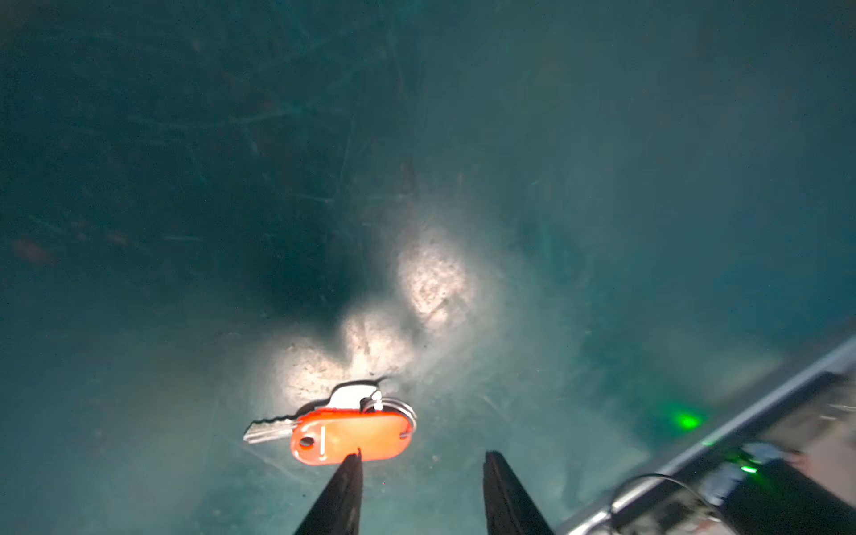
> The keys at (352, 437): left or right of the hand?
Left
> Forward distance along the gripper's pointing direction, fingertips to the keys at (352, 437)?
2.6 cm
